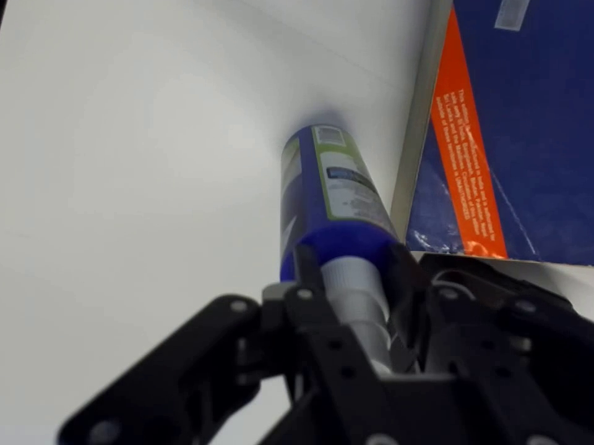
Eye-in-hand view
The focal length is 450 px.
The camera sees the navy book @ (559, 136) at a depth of 0.277 m.
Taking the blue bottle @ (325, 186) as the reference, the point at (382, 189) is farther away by 0.131 m.
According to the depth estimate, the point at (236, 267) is 0.376 m from the camera.
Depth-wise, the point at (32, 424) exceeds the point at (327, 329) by 0.357 m.
